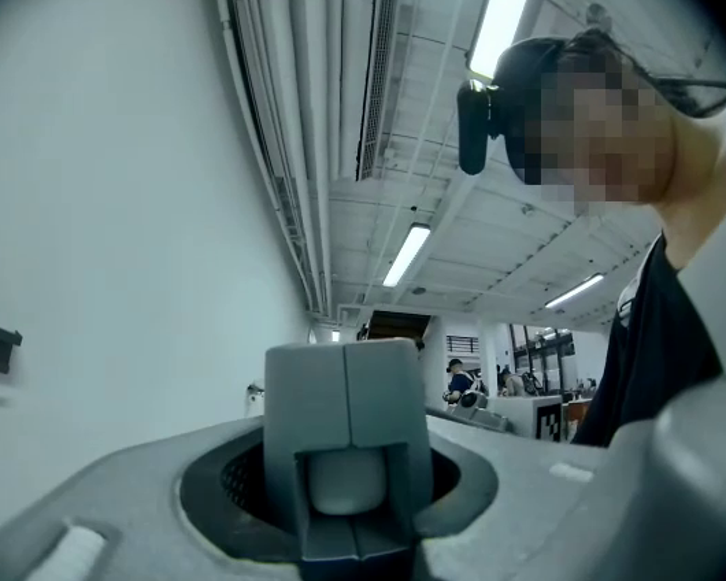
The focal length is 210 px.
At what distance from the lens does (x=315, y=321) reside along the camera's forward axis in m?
4.136

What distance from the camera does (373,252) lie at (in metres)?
2.775

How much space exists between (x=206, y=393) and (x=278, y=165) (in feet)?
5.399

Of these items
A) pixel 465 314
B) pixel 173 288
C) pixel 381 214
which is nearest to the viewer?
pixel 173 288

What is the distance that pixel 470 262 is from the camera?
9.332 ft

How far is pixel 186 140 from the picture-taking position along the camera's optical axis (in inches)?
24.56

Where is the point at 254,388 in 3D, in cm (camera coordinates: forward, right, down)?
(147.1, -90.0, 81.4)

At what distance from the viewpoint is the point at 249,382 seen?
1.490m

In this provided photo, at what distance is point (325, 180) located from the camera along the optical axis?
1.441 m

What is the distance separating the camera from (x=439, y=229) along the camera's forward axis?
2078 millimetres

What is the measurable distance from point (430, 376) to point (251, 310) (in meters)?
3.487

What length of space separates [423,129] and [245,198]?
4.226ft

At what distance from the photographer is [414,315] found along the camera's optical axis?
4.101 m

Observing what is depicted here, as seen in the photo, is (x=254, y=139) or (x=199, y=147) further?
(x=254, y=139)

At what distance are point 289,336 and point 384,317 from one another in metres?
1.962

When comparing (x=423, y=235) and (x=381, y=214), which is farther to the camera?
(x=381, y=214)

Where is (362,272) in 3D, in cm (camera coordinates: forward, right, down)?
(320.7, -0.9, -28.8)

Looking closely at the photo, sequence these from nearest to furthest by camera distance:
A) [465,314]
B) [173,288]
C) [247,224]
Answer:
[173,288]
[247,224]
[465,314]

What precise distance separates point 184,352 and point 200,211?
0.706 meters

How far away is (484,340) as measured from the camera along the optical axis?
12.345 feet

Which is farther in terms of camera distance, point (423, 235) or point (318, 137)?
point (423, 235)

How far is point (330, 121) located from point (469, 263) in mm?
2541

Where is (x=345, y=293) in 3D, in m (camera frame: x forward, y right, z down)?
(3.702, -0.306, 0.058)
